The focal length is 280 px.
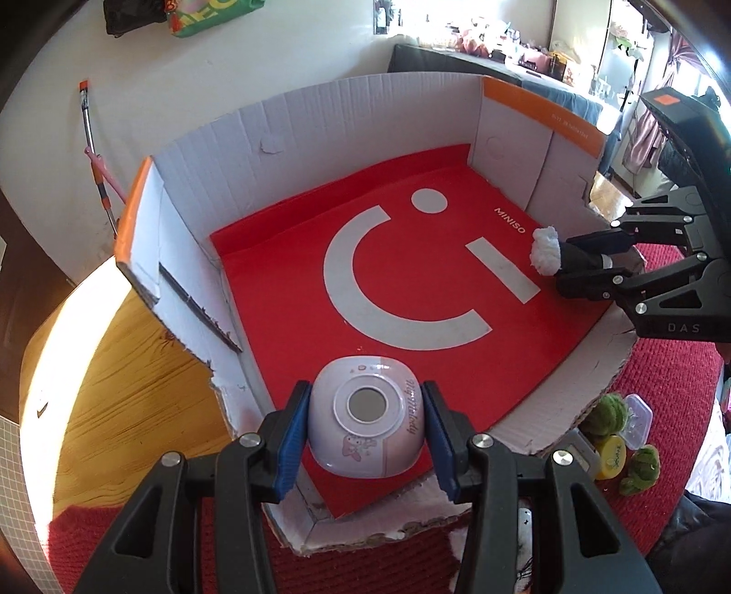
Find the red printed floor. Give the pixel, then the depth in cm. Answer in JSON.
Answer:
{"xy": [283, 256], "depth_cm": 19.8}

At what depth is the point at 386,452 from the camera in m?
0.09

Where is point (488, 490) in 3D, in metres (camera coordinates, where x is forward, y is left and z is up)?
(0.054, -0.030, -0.042)

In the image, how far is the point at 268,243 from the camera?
8.08 inches

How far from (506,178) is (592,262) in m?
0.12

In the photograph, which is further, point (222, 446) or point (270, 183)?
point (270, 183)

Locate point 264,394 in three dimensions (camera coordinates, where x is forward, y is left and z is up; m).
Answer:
(0.150, 0.059, -0.045)

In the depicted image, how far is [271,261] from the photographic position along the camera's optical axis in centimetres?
19.7

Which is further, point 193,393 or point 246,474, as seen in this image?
point 193,393

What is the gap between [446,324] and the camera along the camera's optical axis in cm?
16.6

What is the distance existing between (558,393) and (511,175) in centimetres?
19.8

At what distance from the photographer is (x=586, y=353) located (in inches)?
5.10

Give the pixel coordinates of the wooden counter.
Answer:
(119,393)

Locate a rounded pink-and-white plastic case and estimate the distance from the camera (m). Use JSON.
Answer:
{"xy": [368, 427], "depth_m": 0.091}

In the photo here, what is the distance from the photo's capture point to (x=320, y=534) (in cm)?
9.0

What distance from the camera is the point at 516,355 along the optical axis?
151 mm

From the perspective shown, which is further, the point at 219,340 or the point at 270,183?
the point at 270,183

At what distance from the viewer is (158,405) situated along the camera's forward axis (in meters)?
0.15

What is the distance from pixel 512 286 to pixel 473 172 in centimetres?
14.2

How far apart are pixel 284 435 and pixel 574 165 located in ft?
0.81
